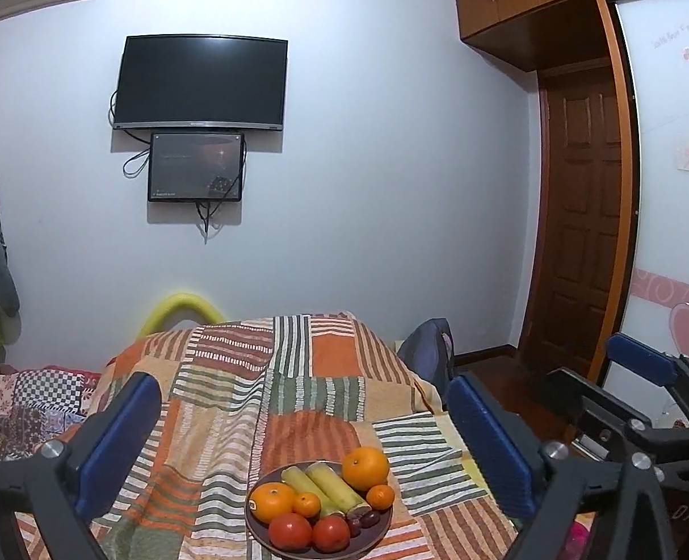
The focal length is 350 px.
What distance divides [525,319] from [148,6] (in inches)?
112.75

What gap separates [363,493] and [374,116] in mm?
1593

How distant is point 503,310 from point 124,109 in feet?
8.07

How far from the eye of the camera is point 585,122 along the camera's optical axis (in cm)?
158.1

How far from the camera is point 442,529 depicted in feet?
1.20

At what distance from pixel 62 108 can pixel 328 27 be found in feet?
4.29

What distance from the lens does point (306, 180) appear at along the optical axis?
1519 millimetres

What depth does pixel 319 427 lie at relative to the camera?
0.60 metres

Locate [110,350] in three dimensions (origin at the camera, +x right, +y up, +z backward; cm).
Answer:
(-107.3, -33.6, -132.7)

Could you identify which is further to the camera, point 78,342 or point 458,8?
point 458,8

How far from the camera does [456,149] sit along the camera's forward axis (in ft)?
5.88

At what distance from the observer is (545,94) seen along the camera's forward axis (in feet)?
5.97

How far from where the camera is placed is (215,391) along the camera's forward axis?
0.64 meters

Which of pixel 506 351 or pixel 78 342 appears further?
pixel 506 351

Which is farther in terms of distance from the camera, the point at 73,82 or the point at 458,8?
the point at 458,8

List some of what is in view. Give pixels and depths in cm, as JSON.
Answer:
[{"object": "wall-mounted black television", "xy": [202, 83], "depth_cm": 118.3}, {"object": "round dark-brown plate", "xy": [365, 544], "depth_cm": 32.6}]

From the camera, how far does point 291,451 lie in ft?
1.69

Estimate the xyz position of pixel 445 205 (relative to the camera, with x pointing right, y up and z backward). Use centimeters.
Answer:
(56.4, 40.3, -184.0)
